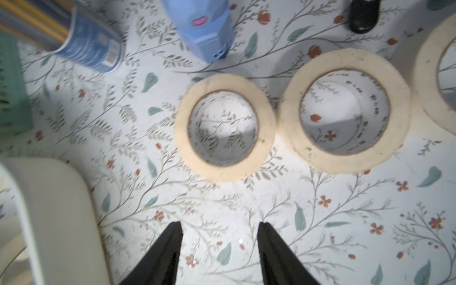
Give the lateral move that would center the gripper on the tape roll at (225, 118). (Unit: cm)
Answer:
0.5 centimeters to the right
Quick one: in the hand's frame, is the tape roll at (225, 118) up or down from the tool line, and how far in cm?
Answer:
1.5 centimeters up
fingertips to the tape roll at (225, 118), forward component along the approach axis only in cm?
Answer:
14.4 centimeters
